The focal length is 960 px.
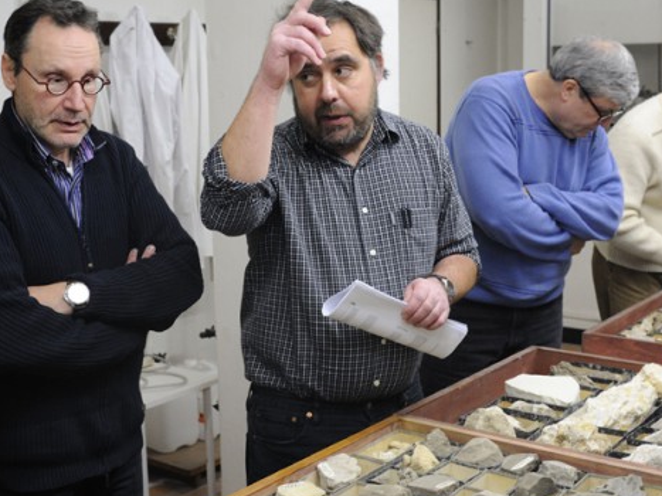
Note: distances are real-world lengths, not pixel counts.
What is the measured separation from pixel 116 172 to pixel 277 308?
49cm

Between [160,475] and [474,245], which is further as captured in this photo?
[160,475]

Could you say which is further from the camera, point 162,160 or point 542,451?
point 162,160

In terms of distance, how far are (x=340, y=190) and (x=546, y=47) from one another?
4.45m

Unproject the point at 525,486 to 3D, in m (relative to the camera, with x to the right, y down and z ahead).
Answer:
(0.34, 0.41, 1.67)

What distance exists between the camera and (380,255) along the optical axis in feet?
6.61

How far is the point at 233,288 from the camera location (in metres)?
3.01

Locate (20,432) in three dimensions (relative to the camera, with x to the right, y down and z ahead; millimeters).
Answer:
(-614, 365, 1903)

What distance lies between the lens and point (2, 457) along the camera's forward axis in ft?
6.29

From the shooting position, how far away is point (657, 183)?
3.39m

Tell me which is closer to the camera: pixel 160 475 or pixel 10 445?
pixel 10 445

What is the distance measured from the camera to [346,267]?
1972mm

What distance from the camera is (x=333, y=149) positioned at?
1999mm

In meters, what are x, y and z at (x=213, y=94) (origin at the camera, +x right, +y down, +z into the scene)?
(-0.36, -0.47, 2.94)

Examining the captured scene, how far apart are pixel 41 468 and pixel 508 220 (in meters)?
1.39

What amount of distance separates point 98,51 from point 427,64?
4.46m

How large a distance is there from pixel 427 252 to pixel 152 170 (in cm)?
217

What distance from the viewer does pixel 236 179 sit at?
1.81 metres

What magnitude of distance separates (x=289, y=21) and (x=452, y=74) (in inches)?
192

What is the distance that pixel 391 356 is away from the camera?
6.58 ft

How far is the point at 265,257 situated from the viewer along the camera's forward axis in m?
2.01

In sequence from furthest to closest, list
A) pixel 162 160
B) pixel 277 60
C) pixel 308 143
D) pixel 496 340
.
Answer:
pixel 162 160
pixel 496 340
pixel 308 143
pixel 277 60

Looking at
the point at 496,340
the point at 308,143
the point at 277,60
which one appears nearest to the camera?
the point at 277,60
